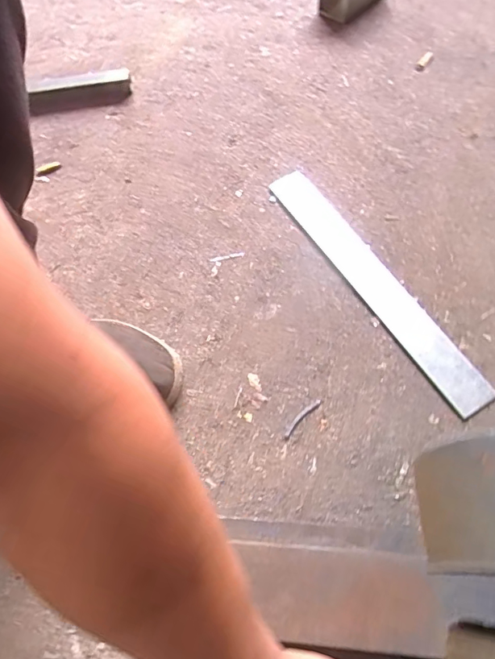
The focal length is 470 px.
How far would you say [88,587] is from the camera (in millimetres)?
205

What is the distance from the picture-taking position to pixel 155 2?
0.901 metres

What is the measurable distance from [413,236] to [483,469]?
498 mm

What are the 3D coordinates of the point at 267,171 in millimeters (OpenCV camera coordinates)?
(29, -234, 688)

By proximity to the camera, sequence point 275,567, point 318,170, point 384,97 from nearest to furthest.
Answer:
point 275,567, point 318,170, point 384,97

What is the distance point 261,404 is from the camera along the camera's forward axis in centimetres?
52.2

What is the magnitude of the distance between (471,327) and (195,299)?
0.339m

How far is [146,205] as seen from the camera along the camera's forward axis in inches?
26.17

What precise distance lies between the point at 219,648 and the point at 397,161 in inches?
25.85

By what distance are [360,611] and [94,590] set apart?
25.6 centimetres

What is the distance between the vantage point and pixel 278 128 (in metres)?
0.730

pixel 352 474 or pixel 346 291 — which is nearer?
pixel 352 474

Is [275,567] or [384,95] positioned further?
[384,95]

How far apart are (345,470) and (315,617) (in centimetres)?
14.7

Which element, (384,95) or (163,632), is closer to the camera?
(163,632)

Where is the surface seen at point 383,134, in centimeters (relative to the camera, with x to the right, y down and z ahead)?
(21.1, -30.3, 72.3)

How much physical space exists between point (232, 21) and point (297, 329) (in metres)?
0.662

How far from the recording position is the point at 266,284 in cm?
59.6

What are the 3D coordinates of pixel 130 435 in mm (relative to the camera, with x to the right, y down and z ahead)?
(-47, 42, 186)

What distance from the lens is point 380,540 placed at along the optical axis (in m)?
0.396

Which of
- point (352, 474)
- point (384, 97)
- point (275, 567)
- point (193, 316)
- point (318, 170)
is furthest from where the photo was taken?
point (384, 97)

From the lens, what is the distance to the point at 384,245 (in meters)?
0.618

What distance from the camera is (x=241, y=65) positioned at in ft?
2.670
